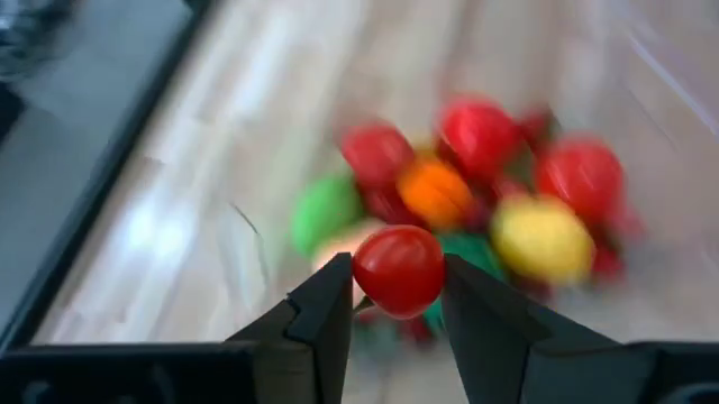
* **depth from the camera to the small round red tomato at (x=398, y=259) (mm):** 93
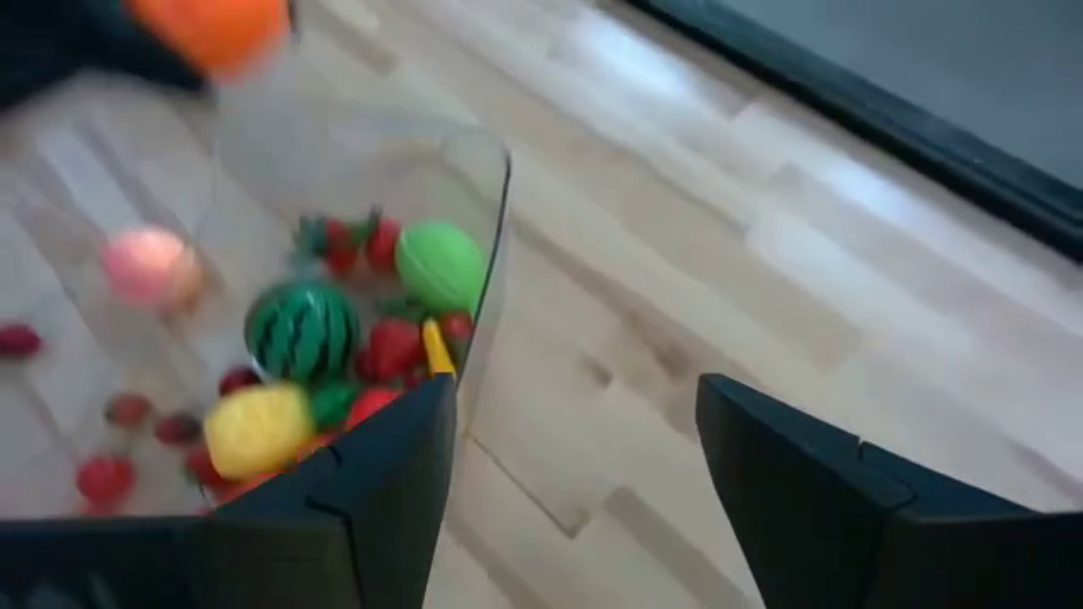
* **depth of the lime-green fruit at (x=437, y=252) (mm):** 333
